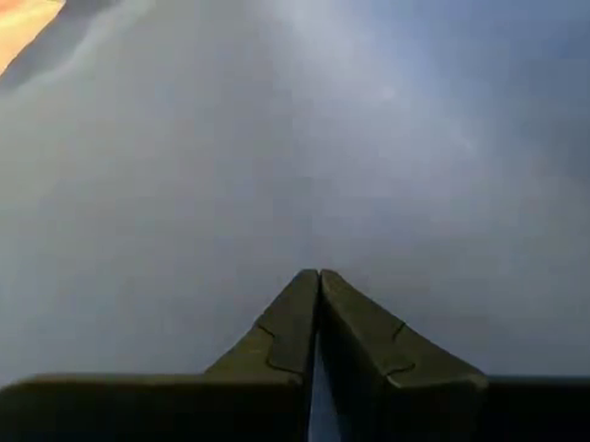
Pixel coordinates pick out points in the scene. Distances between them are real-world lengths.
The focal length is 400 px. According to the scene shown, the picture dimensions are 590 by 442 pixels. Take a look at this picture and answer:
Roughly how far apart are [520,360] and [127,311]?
103 millimetres

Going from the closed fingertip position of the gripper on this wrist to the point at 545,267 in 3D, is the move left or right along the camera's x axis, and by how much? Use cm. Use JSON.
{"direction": "right", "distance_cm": 6.1}

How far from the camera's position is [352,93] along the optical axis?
132mm

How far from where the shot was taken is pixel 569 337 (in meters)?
0.100

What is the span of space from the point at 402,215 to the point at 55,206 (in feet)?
0.352

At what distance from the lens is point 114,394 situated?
33mm

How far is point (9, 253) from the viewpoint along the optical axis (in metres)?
0.118

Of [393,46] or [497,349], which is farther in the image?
[393,46]

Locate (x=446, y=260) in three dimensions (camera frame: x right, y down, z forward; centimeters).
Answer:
(4.1, 1.1, 10.9)

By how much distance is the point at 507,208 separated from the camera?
0.375 feet

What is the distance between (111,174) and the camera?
0.413 feet

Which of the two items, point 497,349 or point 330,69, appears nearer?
point 497,349

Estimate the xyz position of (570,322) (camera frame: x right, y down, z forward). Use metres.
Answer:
(0.069, 0.025, 0.101)

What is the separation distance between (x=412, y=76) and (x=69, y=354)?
0.134 meters

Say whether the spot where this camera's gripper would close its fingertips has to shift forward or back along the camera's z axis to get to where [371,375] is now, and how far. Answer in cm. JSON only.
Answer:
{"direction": "back", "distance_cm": 4.8}

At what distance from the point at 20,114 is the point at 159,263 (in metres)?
0.080

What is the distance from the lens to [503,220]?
11.3 centimetres

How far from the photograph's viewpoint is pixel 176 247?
0.115 meters

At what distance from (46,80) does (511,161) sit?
16.1 centimetres

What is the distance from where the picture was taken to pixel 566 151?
0.392 feet

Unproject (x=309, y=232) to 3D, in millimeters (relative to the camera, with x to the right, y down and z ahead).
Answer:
(4, 3, 114)

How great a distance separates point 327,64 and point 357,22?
0.072 ft

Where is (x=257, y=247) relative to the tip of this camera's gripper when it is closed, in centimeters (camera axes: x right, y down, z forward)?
(-1.6, -1.2, 0.4)

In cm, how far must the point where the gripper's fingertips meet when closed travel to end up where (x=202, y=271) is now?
3.2
